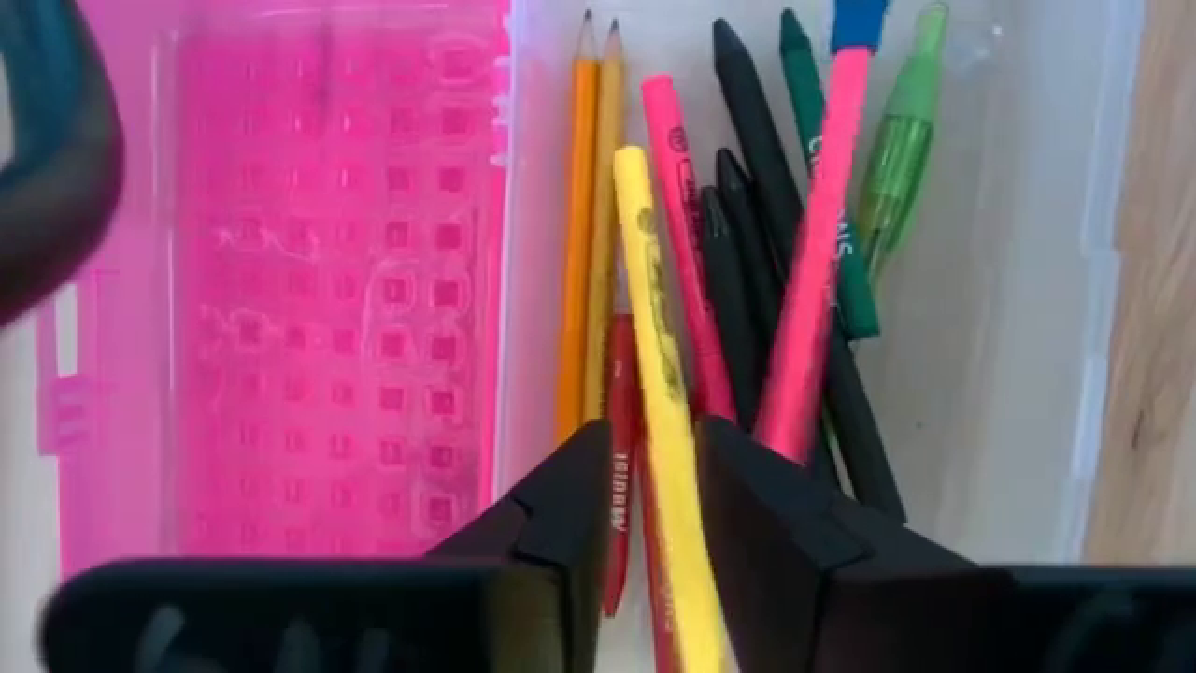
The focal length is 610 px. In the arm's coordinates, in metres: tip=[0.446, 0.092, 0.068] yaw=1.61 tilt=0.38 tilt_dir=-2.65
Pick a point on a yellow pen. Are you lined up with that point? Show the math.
Yellow pen: at (662, 382)
Going straight down, the gripper lands at: (663, 439)
Error right in the picture ≈ -0.001 m
Error up in the picture ≈ 0.011 m
Picture right, in the arm's axes = (cos(yaw), sin(yaw)) = (cos(1.61), sin(1.61)) = (-0.039, 0.999)
Picture up, in the arm's axes = (-sin(yaw), cos(yaw)) = (-0.999, -0.039)
Move = error right × picture right + error up × picture up = -0.001 × (-0.039, 0.999) + 0.011 × (-0.999, -0.039) = (-0.011, -0.001) m
New position = tip + move = (0.446, 0.092) + (-0.011, -0.001) = (0.435, 0.091) m
Distance to move = √((-0.011)² + (-0.001)²) = 0.011 m
Lined up (within 0.02 m)? 0.011 < 0.02, so yes
